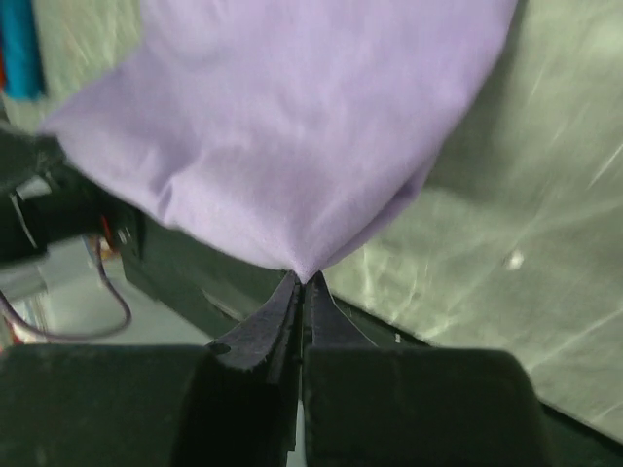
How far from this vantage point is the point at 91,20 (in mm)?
346

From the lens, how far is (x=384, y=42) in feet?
0.620

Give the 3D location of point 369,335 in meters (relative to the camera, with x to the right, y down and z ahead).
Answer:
(0.035, 0.073, 0.268)

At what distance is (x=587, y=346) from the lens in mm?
185

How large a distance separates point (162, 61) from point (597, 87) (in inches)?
10.78

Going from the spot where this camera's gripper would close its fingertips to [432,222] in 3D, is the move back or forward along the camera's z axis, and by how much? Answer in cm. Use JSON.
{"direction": "forward", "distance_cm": 6.3}

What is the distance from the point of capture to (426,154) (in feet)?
0.594

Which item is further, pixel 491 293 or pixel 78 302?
pixel 78 302

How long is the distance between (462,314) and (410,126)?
0.365 ft

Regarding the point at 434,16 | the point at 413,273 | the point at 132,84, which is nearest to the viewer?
the point at 434,16

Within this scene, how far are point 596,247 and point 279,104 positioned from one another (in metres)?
0.183

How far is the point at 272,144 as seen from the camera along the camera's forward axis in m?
0.232

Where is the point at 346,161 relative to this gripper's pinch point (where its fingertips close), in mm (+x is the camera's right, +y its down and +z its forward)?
(20, -56, 57)

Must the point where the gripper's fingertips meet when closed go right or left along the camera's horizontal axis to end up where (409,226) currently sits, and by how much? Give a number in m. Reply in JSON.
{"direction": "right", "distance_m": 0.057}

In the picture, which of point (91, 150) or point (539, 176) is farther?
point (91, 150)

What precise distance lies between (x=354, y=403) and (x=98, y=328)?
68.0 cm

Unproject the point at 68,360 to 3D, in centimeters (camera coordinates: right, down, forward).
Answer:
(-2.2, 1.1, 3.3)

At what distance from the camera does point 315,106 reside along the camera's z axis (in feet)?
0.725

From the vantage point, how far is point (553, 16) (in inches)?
6.01

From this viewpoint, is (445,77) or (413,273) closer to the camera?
(445,77)

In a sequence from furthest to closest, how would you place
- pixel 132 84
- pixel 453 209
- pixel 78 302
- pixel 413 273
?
1. pixel 78 302
2. pixel 132 84
3. pixel 413 273
4. pixel 453 209

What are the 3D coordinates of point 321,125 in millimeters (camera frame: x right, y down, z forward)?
(1, -61, 220)

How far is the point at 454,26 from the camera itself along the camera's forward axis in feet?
0.554

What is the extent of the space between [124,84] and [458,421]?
0.328 m

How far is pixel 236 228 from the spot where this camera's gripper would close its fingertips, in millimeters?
67

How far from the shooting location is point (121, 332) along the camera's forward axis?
1.767 feet

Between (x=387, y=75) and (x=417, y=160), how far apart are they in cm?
4.8
